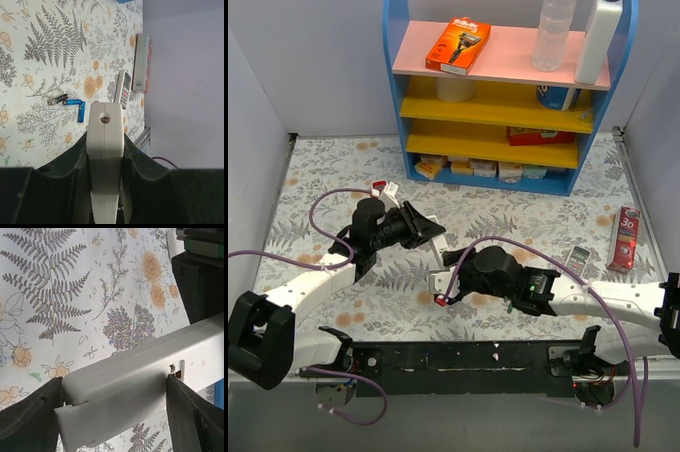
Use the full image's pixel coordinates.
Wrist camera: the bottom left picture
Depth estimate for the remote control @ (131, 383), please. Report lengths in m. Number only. 0.13
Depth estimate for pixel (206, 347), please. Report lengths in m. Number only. 0.15
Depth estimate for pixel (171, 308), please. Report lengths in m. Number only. 0.41
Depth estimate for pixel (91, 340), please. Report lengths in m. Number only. 0.32
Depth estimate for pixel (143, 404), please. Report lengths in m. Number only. 0.14
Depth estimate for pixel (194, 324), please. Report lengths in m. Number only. 0.16
